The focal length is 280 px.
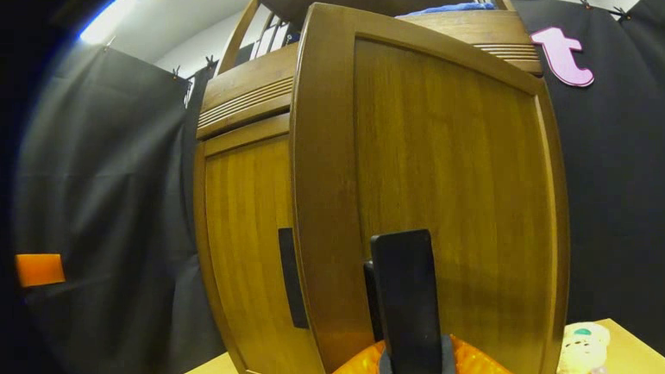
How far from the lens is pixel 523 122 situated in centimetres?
21.9

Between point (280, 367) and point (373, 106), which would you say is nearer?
point (373, 106)

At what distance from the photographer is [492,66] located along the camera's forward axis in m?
0.208

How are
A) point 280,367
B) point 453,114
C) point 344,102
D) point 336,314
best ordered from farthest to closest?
point 280,367 > point 453,114 > point 344,102 > point 336,314

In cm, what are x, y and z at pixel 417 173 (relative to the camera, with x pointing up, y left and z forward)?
(1.0, -5.4, 17.3)

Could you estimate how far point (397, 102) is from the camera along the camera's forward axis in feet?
0.578

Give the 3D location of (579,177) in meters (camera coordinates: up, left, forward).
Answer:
(0.060, -0.675, 0.547)

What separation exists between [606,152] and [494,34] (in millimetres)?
632

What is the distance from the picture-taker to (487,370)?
7.8cm

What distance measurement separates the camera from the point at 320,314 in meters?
0.140

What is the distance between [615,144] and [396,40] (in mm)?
832

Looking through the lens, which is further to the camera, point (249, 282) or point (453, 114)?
point (249, 282)

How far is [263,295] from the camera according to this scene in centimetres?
38.3

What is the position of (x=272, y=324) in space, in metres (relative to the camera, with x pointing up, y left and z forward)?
(-0.233, 0.110, 0.380)

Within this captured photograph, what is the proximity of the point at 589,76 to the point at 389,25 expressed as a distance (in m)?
0.883

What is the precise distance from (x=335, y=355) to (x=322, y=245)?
0.244 ft

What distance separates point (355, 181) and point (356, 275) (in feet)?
0.198

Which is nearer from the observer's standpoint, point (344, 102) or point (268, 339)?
point (344, 102)

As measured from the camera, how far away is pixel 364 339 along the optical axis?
0.457 feet

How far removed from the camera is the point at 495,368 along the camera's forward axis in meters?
0.078

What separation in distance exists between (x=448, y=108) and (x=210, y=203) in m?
0.394

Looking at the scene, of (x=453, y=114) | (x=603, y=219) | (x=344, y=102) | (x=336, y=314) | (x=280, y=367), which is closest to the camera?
(x=336, y=314)

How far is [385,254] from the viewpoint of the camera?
0.382 feet
